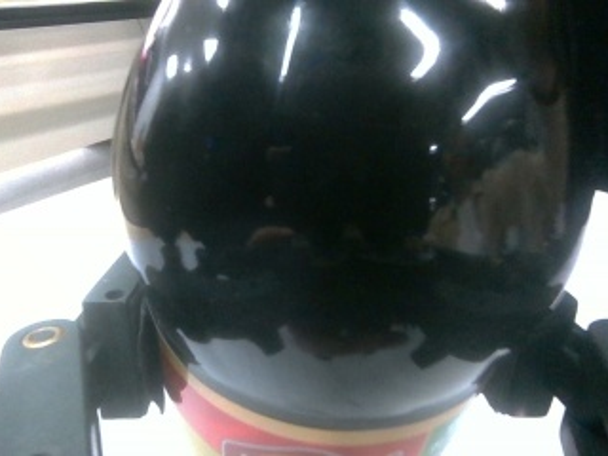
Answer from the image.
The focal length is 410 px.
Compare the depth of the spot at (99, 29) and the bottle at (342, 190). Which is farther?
spot at (99, 29)
